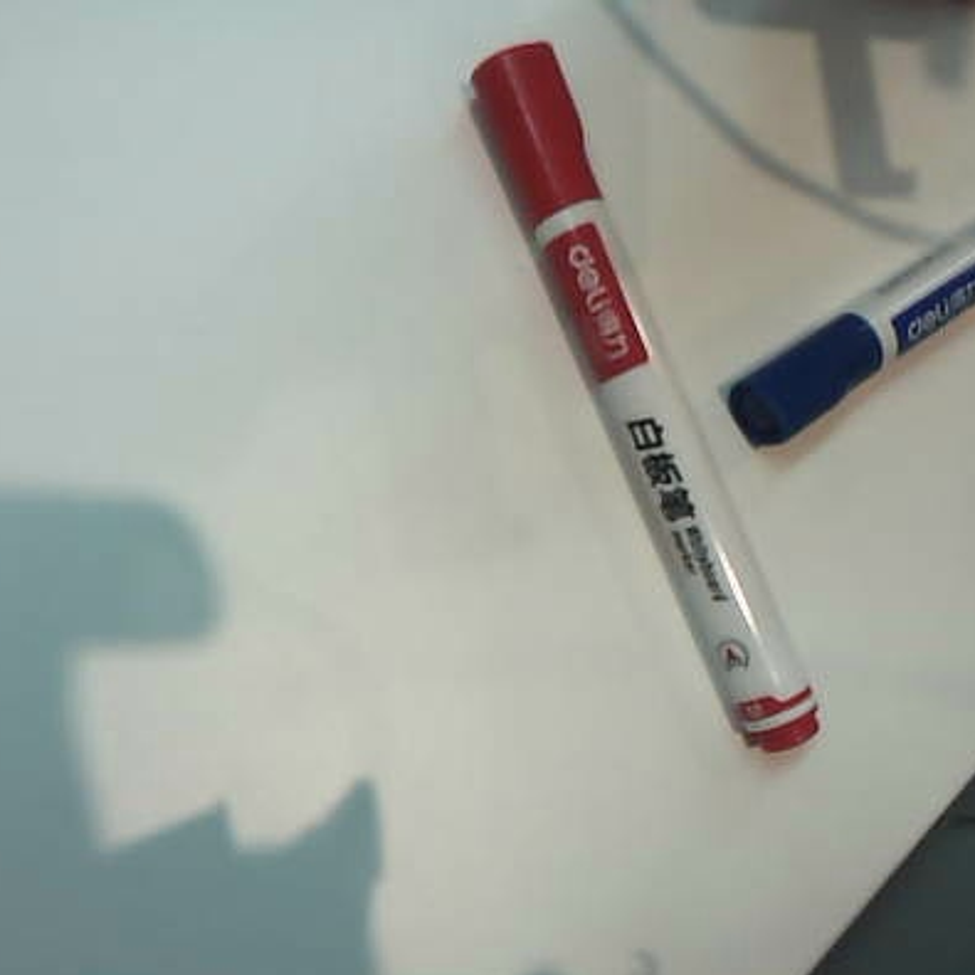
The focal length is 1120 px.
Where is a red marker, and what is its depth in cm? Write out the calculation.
Pixel: (647, 398)
Endpoints: (501, 50), (783, 748)
Size in the image = sqrt((783 - 501)^2 + (748 - 50)^2) = 753 px
Physical size ≈ 14.3 cm
Distance = focal length * physical size / size in the image = 1120 * 14.3 / 753 = 21.3 cm
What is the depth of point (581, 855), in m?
0.215
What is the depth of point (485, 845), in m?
0.209
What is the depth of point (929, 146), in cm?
25.8
